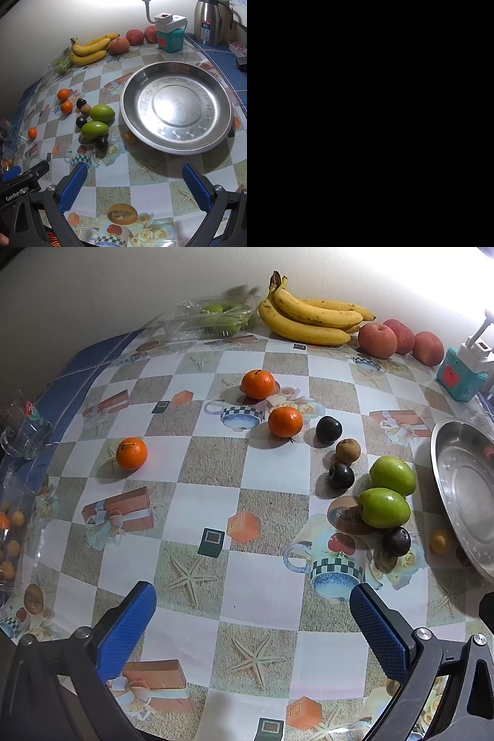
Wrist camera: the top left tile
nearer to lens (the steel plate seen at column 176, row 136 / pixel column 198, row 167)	pixel column 198, row 167
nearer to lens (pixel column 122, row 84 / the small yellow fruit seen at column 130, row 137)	the small yellow fruit seen at column 130, row 137
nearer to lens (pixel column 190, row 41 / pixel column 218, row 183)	pixel column 218, row 183
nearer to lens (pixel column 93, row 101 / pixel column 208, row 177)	pixel column 208, row 177
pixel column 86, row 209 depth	6.7 inches
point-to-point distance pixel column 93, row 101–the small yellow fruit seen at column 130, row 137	6.1 inches
